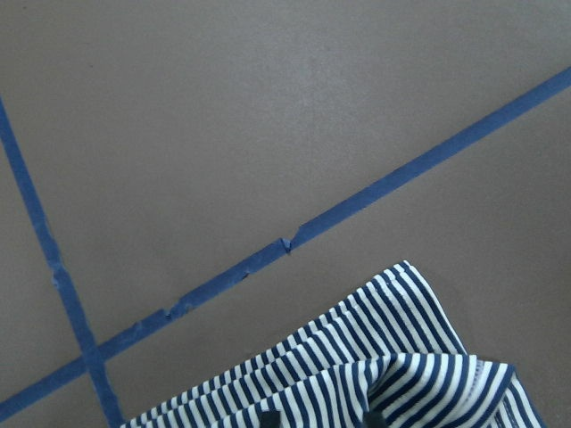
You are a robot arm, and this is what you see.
<question>From the camera's point of view, is the surface at [260, 176] or the surface at [61, 48] farther away?</question>
<answer>the surface at [61, 48]</answer>
<question>What is the depth value of the surface at [301, 277]?</question>
<answer>23 centimeters</answer>
<question>Let me know whether the surface at [494, 242] is farther from the camera than 9.9 centimeters.</question>
<answer>yes</answer>
<question>Which is closer to the camera if you compare the surface at [3, 111] and the surface at [48, 256]?</question>
<answer>the surface at [48, 256]</answer>
<question>Could you tell me how far apart the surface at [61, 48] and the surface at [290, 304] really are?</question>
<answer>25 centimeters</answer>
